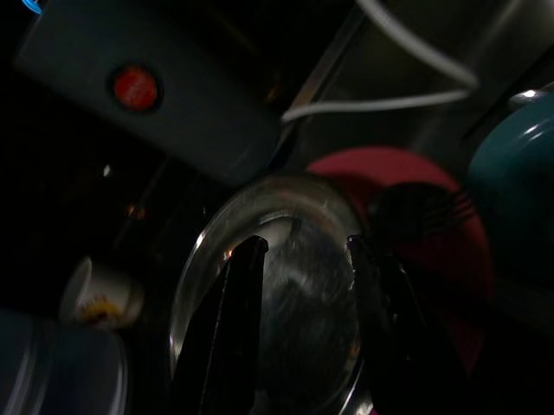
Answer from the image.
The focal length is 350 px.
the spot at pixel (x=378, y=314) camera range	77mm
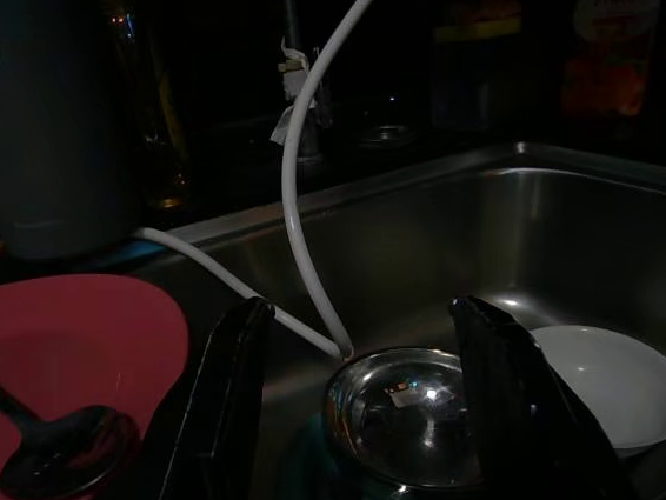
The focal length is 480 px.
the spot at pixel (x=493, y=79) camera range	545mm
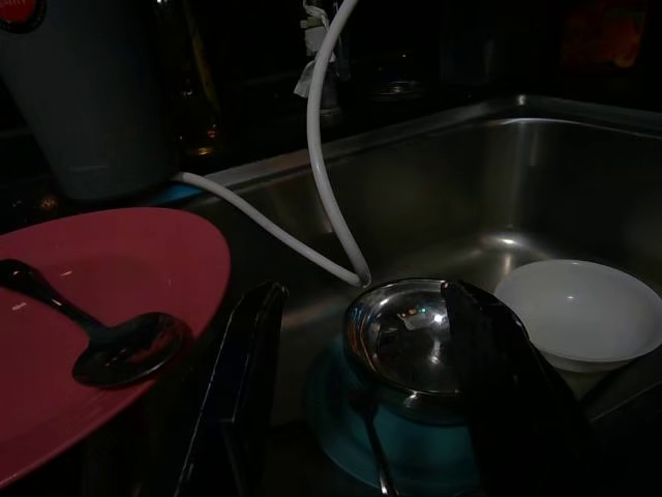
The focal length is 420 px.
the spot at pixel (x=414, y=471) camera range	329mm
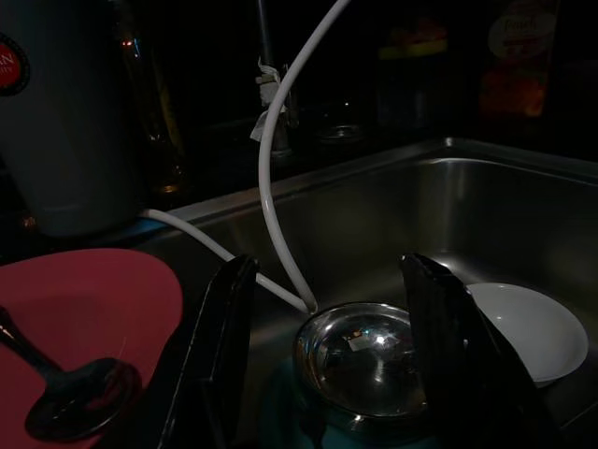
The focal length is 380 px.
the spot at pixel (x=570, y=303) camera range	441mm
